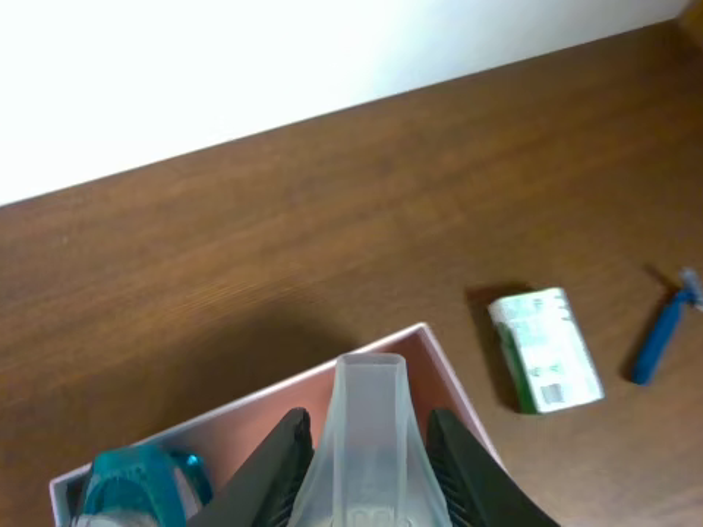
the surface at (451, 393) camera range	253mm
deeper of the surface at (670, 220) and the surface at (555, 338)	the surface at (670, 220)
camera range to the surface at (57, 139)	334mm
